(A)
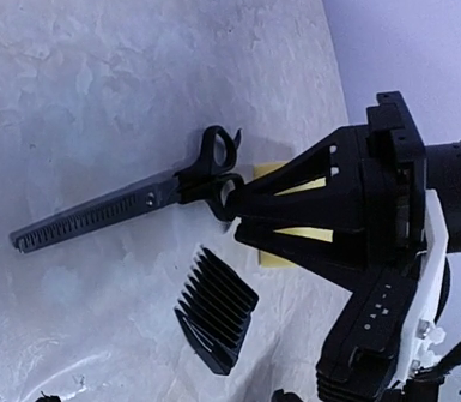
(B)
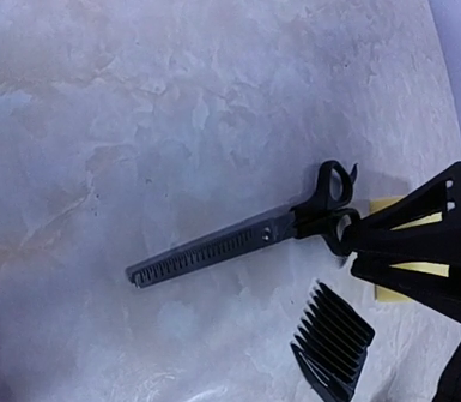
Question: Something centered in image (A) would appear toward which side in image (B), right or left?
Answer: right

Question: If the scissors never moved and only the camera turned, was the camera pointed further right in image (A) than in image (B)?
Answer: yes

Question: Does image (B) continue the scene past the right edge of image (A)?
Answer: no

